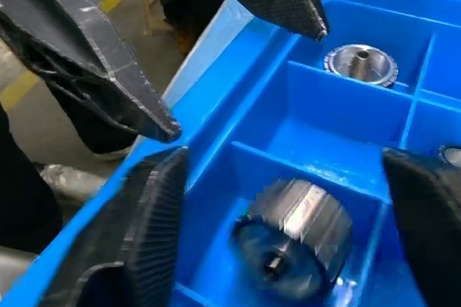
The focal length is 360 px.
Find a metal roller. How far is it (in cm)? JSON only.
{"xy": [292, 236], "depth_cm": 10.9}
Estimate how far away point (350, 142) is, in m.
0.174
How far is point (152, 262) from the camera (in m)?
0.069
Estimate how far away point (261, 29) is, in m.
0.158
